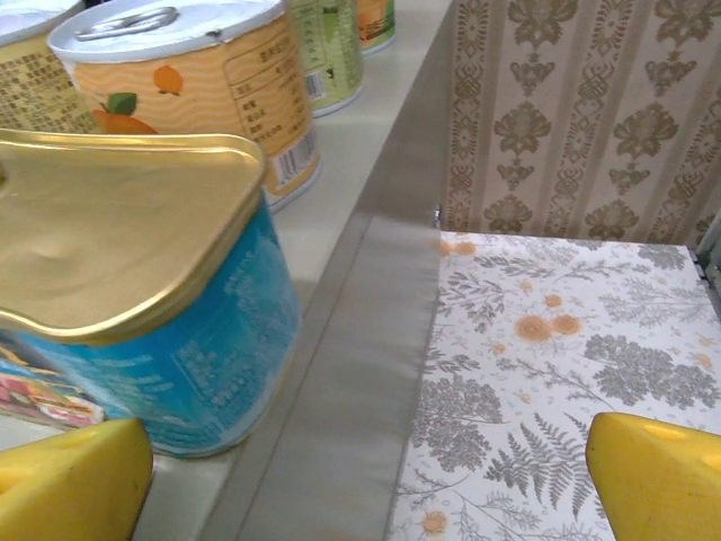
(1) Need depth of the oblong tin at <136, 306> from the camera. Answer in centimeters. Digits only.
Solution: 6.6
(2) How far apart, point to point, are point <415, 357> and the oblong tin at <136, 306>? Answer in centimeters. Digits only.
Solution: 37.0
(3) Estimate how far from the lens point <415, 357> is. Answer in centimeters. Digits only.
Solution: 41.8
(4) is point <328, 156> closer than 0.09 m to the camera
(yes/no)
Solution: No
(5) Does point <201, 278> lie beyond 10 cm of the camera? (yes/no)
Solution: No
